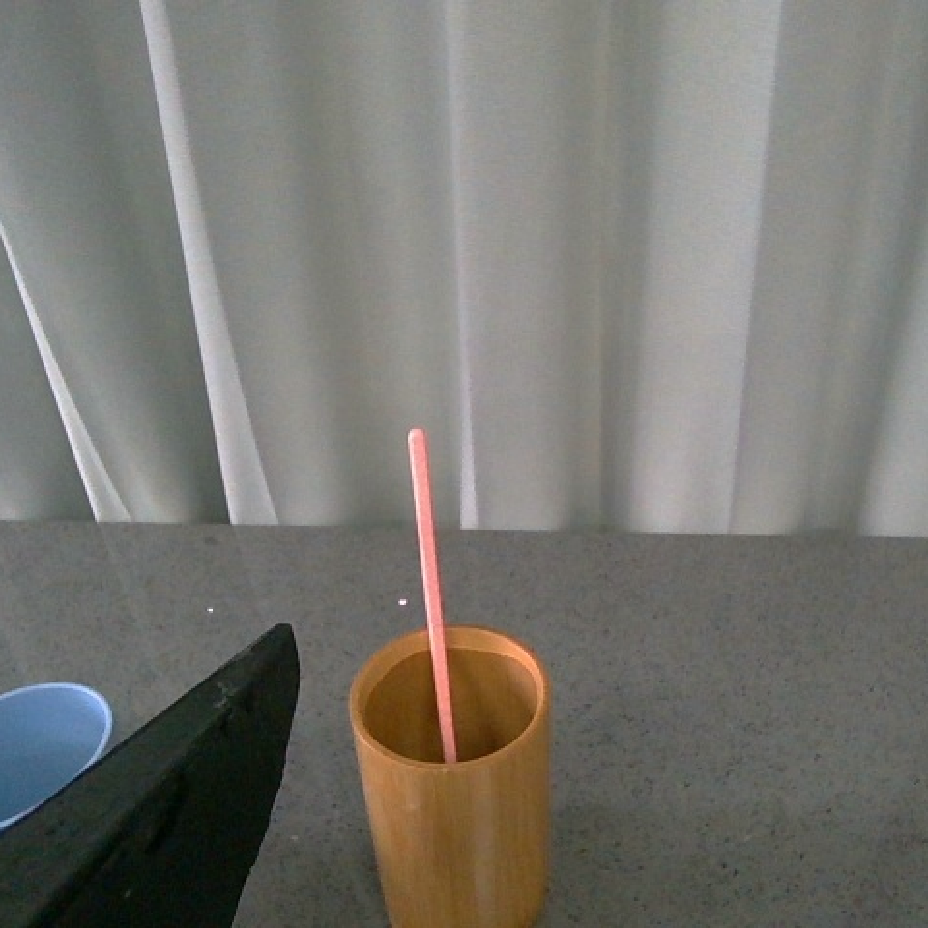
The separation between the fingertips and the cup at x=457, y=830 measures 9 in.
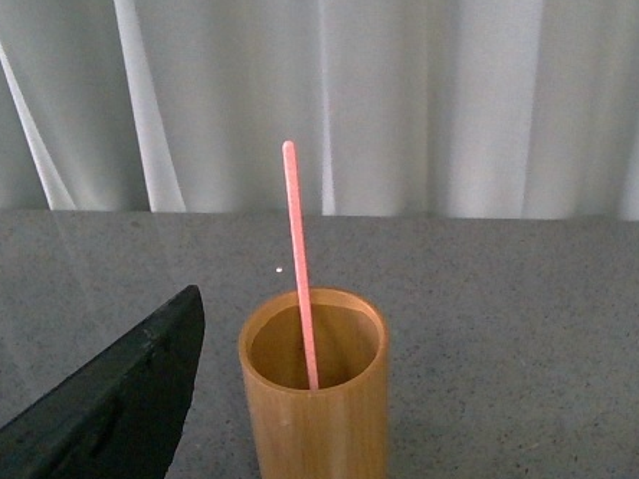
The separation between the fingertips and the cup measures 9 in.
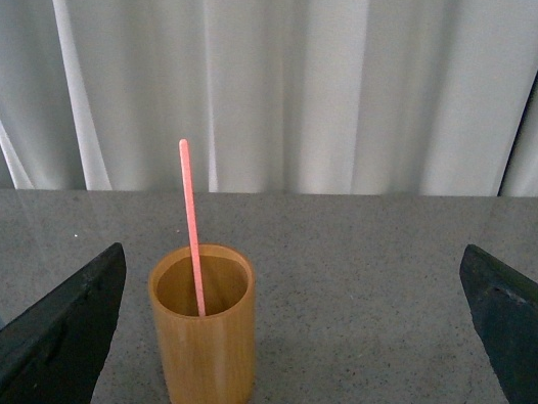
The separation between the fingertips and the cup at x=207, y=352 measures 9 in.
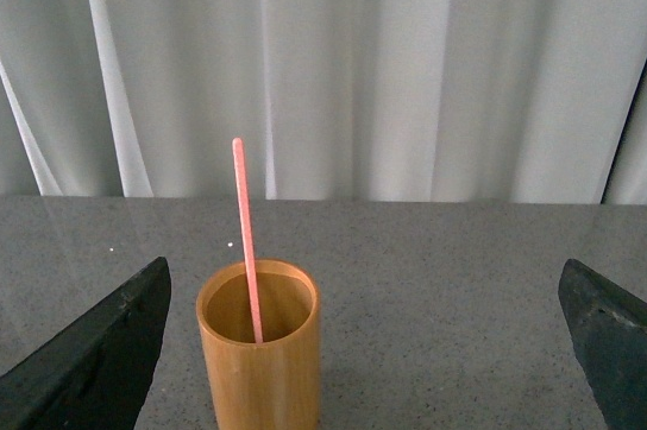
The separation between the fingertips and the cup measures 9 in.
